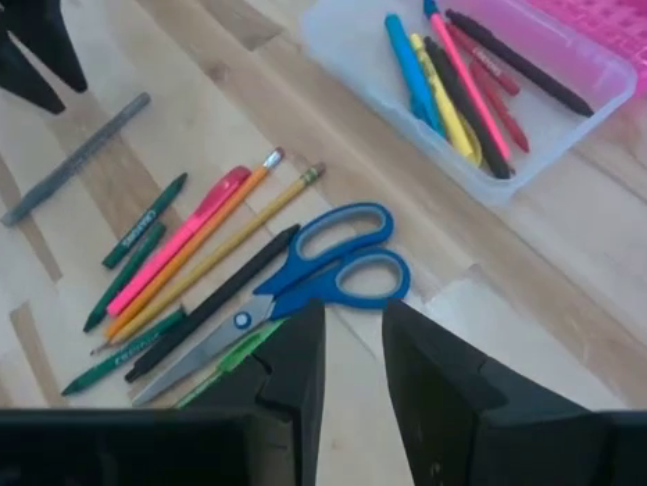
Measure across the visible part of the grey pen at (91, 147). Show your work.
Actual size ≈ 15.3 cm
Endpoints: (4, 225), (149, 96)
Size in the image = sqrt((149 - 4)^2 + (225 - 96)^2) = 194 px
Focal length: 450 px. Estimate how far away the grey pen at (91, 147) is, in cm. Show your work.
Distance from the camera = focal length * actual size / size in the image = 450 * 15.3 / 194 = 35.5 cm
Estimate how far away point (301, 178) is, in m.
0.32
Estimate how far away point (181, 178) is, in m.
0.34
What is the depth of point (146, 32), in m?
0.42
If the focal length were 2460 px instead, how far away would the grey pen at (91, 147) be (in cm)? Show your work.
Distance from the camera = focal length * actual size / size in the image = 2460 * 15.3 / 194 = 194.0 cm
